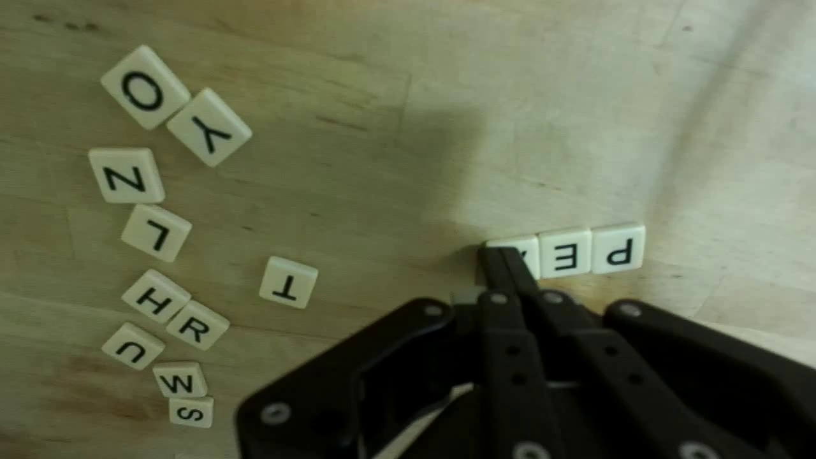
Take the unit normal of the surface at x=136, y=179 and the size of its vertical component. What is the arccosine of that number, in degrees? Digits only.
1

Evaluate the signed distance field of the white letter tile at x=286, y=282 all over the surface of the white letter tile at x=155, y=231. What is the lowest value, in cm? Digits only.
2.8

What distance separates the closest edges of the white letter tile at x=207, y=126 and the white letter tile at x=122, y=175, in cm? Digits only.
1.2

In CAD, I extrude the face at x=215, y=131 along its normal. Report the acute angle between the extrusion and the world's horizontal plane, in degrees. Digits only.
88

